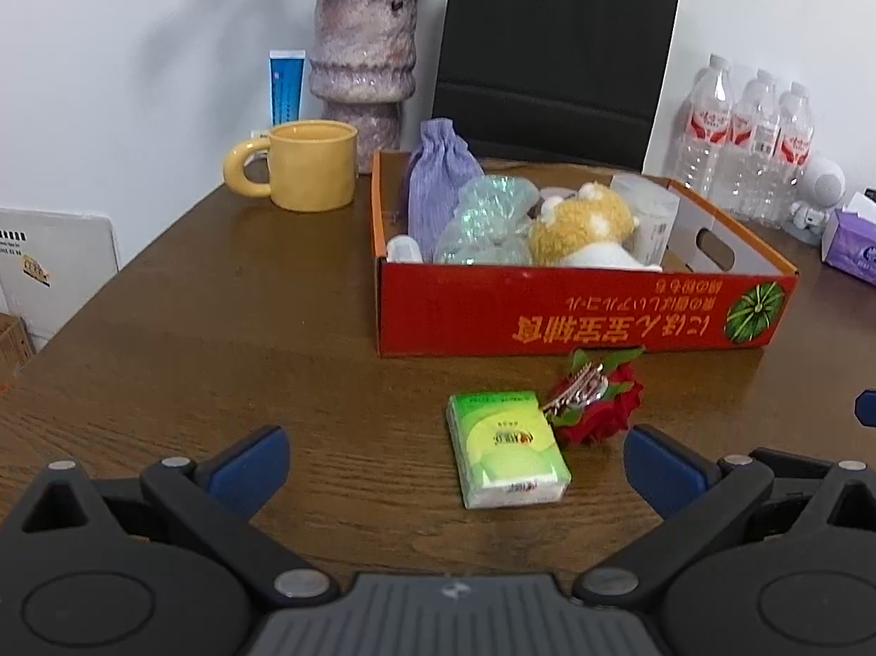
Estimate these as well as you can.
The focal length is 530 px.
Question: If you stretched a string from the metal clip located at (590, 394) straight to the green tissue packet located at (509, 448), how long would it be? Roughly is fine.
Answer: about 6 centimetres

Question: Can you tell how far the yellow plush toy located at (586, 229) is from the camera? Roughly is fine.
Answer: about 38 centimetres

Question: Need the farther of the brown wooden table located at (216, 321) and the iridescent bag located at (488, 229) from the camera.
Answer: the iridescent bag

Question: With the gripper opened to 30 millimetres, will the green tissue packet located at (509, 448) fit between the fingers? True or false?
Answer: false

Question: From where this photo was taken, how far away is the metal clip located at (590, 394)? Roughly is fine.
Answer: about 27 centimetres

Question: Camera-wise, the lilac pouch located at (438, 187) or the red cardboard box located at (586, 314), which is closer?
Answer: the red cardboard box

